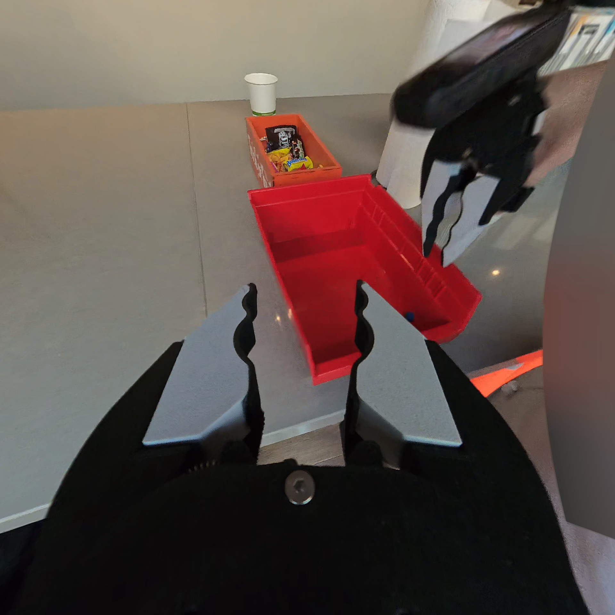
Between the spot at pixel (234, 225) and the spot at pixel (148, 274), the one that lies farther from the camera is the spot at pixel (234, 225).
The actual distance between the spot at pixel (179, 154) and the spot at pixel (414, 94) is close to 679 millimeters.
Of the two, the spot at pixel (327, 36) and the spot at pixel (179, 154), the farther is the spot at pixel (327, 36).
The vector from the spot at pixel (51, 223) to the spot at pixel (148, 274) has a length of 251 millimeters.
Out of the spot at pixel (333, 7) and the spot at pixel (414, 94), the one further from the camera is the spot at pixel (333, 7).
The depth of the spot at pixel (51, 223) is 484 millimeters.
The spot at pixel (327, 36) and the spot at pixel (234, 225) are 2278 millimeters apart.
